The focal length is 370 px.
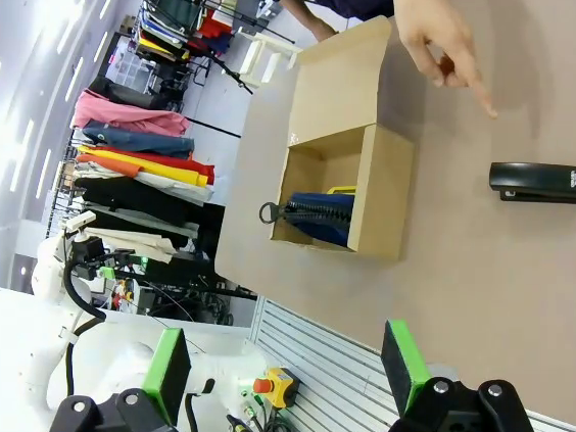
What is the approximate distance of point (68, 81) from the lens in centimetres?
543.1

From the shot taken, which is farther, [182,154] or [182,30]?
[182,30]

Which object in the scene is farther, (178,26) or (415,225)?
(178,26)

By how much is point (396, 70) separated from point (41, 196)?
22.431 ft

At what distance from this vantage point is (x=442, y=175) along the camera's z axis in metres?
0.48

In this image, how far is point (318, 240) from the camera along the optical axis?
691mm

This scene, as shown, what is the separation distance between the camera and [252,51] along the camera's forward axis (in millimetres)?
2788

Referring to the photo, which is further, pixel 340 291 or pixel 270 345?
pixel 270 345

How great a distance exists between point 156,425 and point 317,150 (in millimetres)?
636

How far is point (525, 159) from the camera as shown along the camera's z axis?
0.37 metres

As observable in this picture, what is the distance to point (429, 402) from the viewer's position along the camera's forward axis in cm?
10.0

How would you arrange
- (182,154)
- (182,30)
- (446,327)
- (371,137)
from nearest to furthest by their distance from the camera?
(446,327) → (371,137) → (182,154) → (182,30)

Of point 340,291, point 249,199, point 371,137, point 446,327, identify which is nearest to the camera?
point 446,327

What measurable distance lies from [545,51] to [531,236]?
23.5 cm

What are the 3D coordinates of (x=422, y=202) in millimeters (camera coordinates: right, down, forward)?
(190, -19, 502)

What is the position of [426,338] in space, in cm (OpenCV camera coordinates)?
(18.0, 15.7, 44.0)

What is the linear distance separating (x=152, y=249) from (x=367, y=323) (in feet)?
5.66

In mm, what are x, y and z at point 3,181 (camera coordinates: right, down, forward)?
(-3710, -485, 3827)

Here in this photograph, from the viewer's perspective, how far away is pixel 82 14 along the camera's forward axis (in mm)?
4988

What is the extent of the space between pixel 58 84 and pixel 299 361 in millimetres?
6643

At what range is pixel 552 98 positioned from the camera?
0.34 metres

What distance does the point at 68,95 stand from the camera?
18.487 ft

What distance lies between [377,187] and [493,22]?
12.04 inches
